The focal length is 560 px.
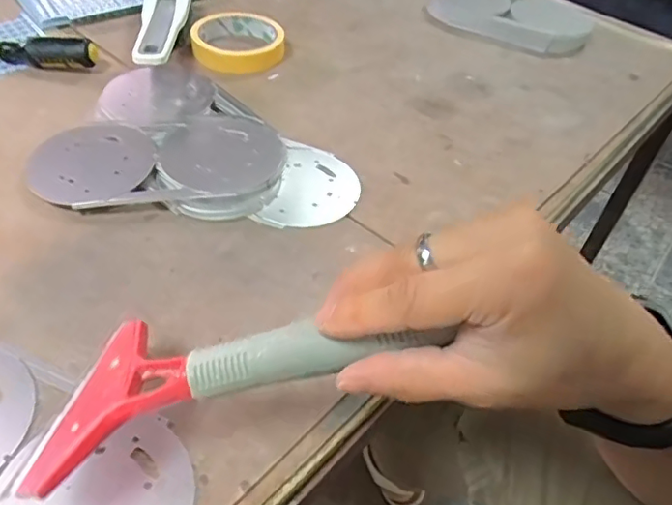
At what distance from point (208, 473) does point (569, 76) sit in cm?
54.6

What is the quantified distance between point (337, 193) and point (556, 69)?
0.340m

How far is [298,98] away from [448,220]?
0.203 meters

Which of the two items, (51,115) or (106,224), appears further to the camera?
(51,115)

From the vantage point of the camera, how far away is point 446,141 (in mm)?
515

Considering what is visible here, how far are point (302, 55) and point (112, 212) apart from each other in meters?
0.287

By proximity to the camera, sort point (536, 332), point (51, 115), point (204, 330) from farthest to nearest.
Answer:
point (51, 115) → point (204, 330) → point (536, 332)

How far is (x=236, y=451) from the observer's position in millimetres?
296

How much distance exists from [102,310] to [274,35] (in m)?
0.386

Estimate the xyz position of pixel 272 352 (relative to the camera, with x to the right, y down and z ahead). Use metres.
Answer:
(-0.027, 0.043, 0.237)

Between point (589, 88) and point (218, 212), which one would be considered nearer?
point (218, 212)

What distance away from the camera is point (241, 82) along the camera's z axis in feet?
1.802

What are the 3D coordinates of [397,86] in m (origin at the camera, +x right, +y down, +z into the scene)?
(0.063, -0.169, 0.574)

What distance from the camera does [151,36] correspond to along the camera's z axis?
0.525 m

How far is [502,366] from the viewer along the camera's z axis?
0.647ft

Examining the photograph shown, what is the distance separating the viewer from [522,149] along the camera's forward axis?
1.693 ft

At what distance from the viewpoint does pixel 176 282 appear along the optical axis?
375 millimetres

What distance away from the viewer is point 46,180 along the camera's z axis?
1.383ft

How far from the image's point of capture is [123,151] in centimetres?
44.7

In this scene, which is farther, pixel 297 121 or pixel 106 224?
pixel 297 121

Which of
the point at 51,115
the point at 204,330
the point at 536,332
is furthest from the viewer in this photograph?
the point at 51,115

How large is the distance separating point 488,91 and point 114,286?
423mm

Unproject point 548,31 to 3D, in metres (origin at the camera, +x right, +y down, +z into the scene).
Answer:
(0.241, -0.250, 0.638)
